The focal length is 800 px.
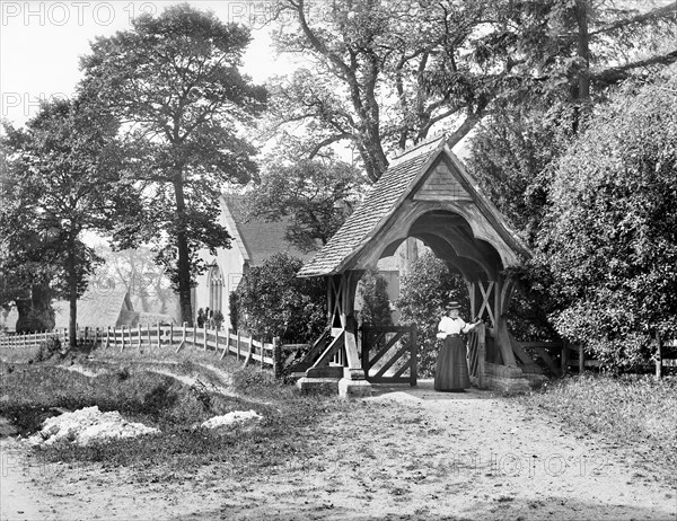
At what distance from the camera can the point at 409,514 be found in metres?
8.22

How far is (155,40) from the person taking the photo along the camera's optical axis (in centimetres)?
3562

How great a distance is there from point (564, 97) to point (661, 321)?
805 cm

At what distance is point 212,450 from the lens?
11352mm

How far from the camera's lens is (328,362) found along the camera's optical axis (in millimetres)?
17203

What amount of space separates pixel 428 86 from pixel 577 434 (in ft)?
47.5

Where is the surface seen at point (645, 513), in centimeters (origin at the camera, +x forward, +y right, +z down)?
(817, 313, 258)

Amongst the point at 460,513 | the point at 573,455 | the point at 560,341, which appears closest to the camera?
the point at 460,513

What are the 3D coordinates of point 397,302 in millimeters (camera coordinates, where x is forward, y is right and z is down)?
(22453, 1655, 1182)

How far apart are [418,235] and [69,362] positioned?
2427 cm

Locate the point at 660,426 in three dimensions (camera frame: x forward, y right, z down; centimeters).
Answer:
(1182, 474, 245)

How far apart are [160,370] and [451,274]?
1193cm

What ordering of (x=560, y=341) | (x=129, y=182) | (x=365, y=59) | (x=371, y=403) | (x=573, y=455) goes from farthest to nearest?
(x=129, y=182) → (x=365, y=59) → (x=560, y=341) → (x=371, y=403) → (x=573, y=455)

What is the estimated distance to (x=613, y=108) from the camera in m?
15.7

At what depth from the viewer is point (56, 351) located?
4156cm

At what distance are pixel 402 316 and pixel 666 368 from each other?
27.2 ft

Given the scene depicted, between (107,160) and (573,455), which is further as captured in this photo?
(107,160)

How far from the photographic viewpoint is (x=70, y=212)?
134 feet

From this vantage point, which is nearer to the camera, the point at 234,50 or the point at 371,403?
the point at 371,403

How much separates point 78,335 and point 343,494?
3816 cm

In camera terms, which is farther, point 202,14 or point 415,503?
point 202,14

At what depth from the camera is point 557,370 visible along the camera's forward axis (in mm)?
18094

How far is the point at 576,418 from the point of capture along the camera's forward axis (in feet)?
43.9
